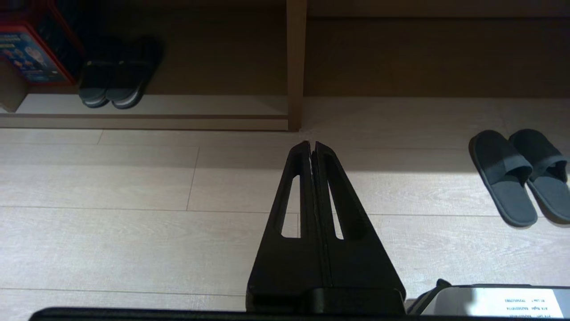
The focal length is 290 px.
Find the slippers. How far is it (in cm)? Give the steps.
Position in the image: (519, 178)
Opposite edges: (484, 130), (533, 223)
Size in pixels = sqrt((533 - 484)^2 + (223 - 130)^2) = 105 px
True size ≈ 26.7 cm
Depth = focal length * true size / size in pixels = 290 * 26.7 / 105 = 73.7 cm
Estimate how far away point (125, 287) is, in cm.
66.4
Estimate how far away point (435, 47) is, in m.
1.014
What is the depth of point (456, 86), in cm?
93.2
